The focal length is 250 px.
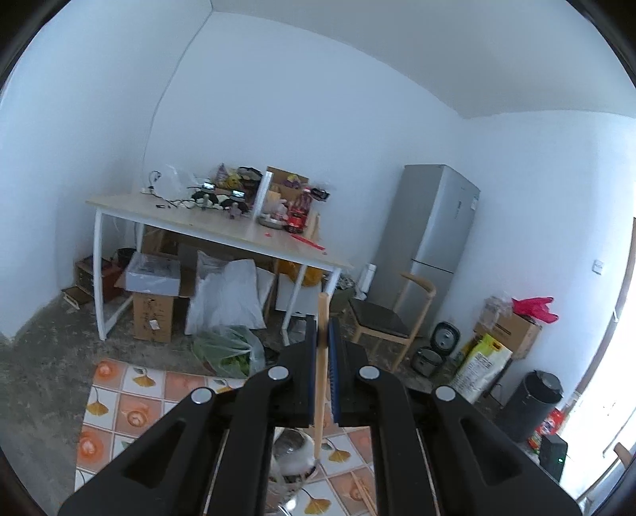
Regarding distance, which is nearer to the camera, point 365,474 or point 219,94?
point 365,474

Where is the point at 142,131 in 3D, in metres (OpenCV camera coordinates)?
(-1.562, -1.215, 1.500)

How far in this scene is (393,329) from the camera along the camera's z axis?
4.351 feet

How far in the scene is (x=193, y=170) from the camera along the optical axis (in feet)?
5.947

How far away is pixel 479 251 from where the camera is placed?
1946mm

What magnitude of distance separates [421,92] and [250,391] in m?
3.108

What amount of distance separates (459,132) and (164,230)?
3.263 metres

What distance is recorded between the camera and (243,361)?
3.347 feet

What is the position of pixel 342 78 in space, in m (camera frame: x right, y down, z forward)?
(0.237, -1.857, 1.864)

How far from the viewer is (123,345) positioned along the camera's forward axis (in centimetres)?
93.3

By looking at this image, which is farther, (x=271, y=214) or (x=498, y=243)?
(x=498, y=243)

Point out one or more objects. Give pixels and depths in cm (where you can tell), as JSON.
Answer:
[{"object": "grey fridge", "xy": [433, 234], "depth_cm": 190.3}, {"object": "cluttered white desk", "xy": [223, 226]}, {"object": "holder", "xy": [294, 448], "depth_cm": 25.0}]

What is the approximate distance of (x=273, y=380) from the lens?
72mm

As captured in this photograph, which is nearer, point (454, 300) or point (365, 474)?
point (365, 474)

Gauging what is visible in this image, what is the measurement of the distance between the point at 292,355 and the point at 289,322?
1.785m

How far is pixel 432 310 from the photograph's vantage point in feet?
7.248

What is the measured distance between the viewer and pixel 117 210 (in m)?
0.719

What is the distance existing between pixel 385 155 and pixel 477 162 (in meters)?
1.078
